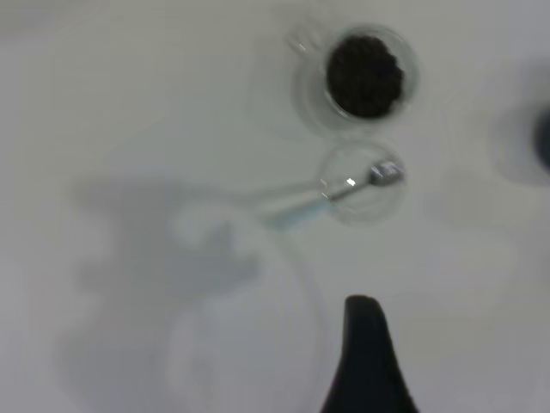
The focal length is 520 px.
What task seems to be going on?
It looks like a robot or hand-held gripper is about to pick up the spoon or scoop some of the dark contents from the glass cup.
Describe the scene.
A blurry view looks down on a pale surface with a clear glass cup holding something dark near the top. Below it, a spoon with a light blue handle rests on a small clear round dish. A black gripper finger reaches in from the bottom, a shadow falls on the left, and part of a dark object shows at the right edge.
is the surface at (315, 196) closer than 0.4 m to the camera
No.
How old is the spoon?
The photo doesn't show how old the spoon is, so I can't tell.
